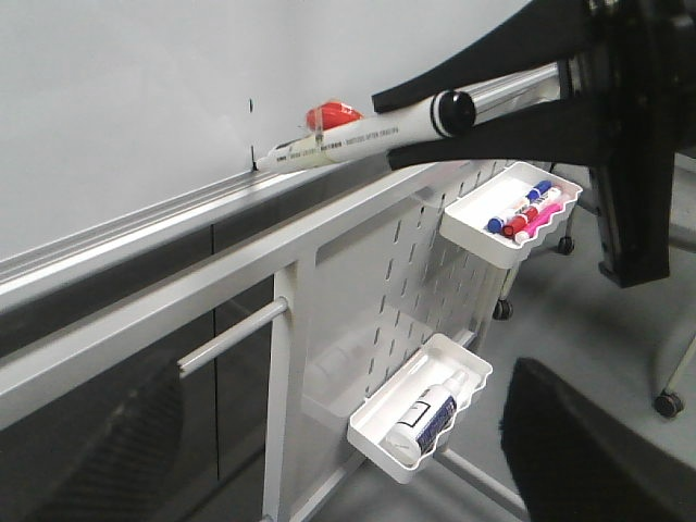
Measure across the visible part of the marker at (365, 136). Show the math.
Real span ≈ 1.5 cm
Edges: (361, 118), (369, 154)
Span in pixels = √((369 − 361)² + (154 − 118)²) = 37 px
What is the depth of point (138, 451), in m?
0.09
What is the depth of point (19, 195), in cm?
19.3
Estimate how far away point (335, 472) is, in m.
0.61
